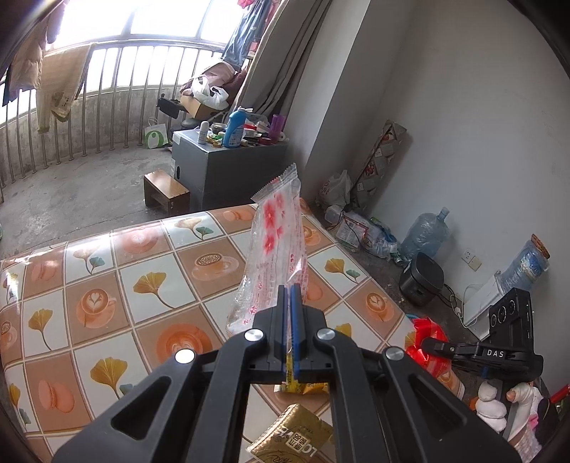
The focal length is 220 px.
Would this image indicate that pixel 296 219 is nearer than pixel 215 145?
Yes

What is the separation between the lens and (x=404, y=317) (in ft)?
1.119

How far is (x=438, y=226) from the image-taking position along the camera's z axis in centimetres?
115.2

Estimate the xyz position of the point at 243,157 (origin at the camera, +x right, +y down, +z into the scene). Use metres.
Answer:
(-0.203, -0.395, 0.996)

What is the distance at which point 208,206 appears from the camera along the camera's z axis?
101.9 centimetres

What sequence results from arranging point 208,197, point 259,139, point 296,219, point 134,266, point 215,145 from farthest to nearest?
point 259,139, point 208,197, point 215,145, point 134,266, point 296,219

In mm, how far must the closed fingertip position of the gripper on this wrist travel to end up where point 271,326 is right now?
53

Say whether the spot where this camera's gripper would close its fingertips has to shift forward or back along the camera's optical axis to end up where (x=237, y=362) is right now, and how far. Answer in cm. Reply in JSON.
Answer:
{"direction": "back", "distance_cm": 7.4}

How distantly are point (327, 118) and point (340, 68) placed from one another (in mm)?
324

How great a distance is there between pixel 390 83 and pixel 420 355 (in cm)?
179.2

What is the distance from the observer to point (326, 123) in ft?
3.759

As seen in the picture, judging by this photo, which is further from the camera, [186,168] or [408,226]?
[408,226]

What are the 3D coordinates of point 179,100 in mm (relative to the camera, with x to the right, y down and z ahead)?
(-883, -1154, 1398)

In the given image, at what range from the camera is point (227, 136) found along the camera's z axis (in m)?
0.883

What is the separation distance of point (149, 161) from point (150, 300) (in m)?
1.657

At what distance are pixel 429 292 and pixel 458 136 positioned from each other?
1080mm

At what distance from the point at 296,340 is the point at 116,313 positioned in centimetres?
26.0

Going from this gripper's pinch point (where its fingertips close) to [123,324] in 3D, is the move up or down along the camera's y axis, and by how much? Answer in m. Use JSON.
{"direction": "down", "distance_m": 0.069}

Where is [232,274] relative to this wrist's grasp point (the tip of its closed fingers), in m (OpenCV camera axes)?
(-0.079, 0.017, 0.186)

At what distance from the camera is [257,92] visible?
1.120 meters

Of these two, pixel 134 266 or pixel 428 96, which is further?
pixel 428 96

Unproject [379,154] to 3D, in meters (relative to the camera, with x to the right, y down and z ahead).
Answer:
(0.652, -0.593, 1.344)

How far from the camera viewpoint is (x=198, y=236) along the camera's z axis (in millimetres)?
352

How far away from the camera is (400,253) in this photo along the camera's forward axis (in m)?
1.367

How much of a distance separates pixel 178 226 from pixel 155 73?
6.422 ft

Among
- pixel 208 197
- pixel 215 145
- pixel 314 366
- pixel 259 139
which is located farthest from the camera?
pixel 259 139

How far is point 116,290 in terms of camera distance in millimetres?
225
